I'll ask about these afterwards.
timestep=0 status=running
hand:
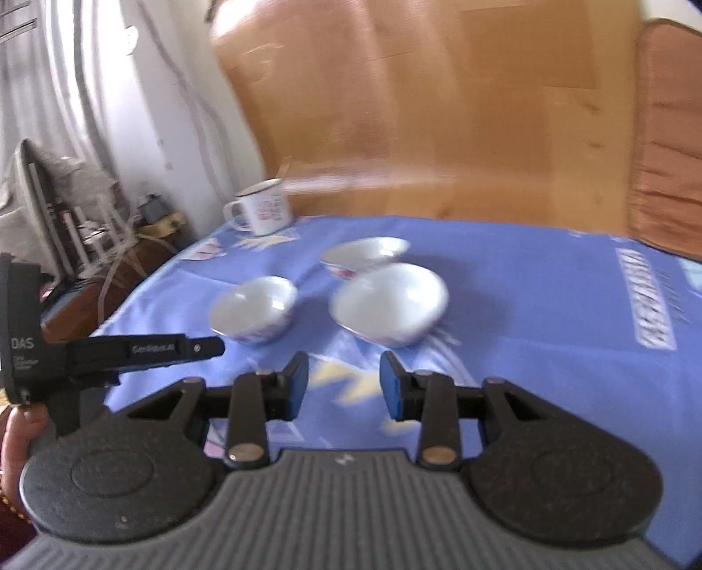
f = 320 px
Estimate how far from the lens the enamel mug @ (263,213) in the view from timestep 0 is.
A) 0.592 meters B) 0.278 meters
A

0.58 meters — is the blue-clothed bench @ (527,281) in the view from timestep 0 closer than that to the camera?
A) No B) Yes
B

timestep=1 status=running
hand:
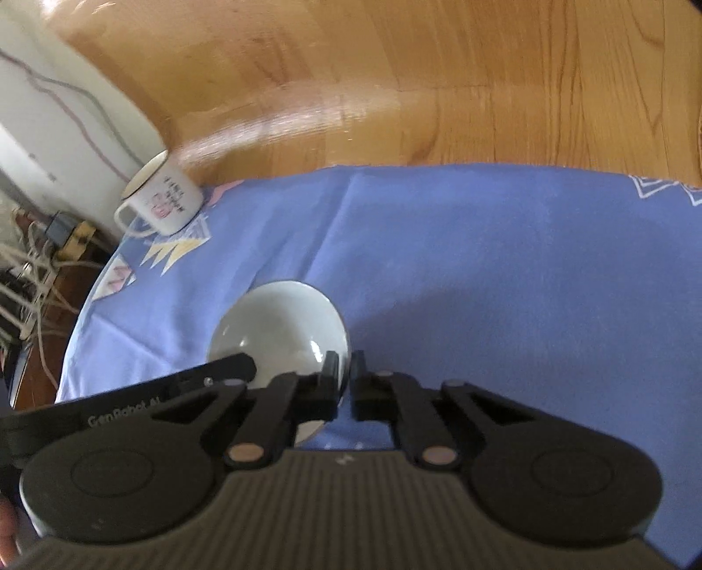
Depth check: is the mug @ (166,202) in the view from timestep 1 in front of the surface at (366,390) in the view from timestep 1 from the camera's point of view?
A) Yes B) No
B

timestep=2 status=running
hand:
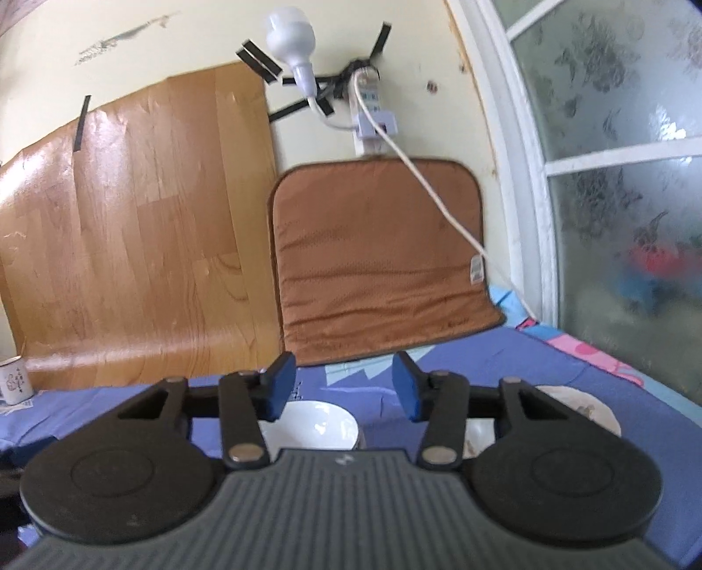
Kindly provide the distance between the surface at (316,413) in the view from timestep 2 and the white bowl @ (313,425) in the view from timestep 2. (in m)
0.011 meters

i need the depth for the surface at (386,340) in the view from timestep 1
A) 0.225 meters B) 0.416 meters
A

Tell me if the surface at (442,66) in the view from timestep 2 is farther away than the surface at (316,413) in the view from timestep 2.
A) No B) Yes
B

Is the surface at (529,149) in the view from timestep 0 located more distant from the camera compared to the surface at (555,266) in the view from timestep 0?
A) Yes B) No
A

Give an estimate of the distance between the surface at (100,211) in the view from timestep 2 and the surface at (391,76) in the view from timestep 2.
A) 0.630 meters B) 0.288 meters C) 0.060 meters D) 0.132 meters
A

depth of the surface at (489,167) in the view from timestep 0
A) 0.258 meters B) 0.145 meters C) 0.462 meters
C

